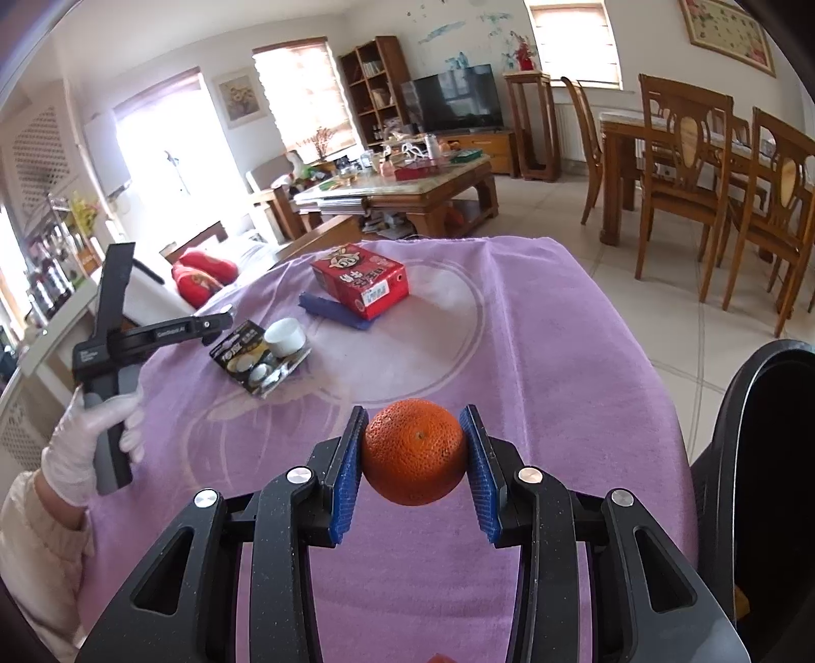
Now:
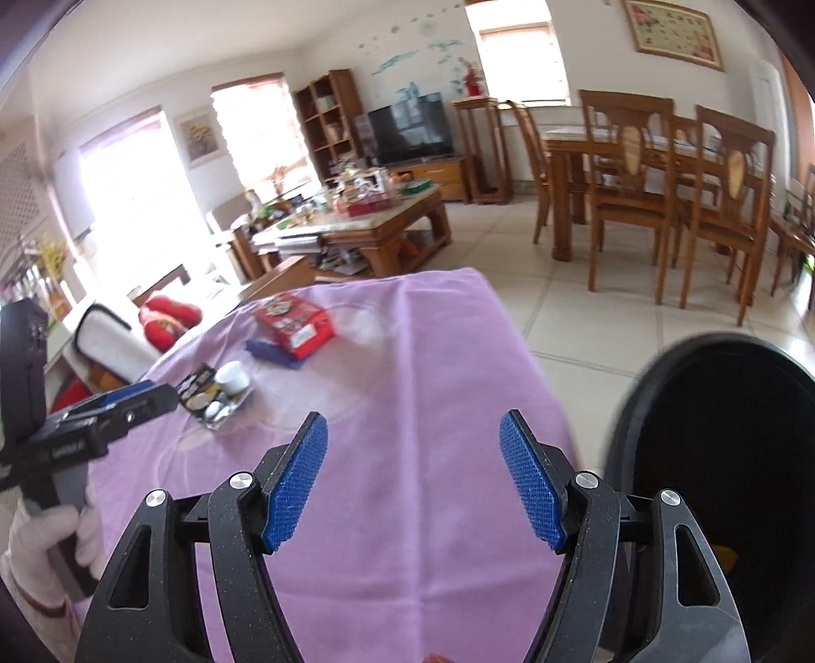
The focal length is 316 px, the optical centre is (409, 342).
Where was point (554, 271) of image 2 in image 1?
[601, 254]
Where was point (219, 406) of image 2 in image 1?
[267, 369]
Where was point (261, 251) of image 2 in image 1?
[302, 211]
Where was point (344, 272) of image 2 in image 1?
[388, 236]
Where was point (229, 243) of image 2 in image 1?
[269, 202]
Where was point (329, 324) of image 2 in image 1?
[404, 282]
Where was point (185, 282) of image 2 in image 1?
[221, 239]
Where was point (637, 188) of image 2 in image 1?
[691, 181]
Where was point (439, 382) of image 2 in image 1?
[545, 359]
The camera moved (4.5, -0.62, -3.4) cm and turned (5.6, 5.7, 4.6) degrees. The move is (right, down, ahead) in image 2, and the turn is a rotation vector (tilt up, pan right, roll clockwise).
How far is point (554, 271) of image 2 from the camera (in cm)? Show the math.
In image 1: (601, 254)
Lens distortion: too large to triangulate
Depth ~ 165.3 cm
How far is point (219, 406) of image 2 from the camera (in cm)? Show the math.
In image 1: (267, 369)
Lens distortion: too large to triangulate
Depth ~ 26.9 cm
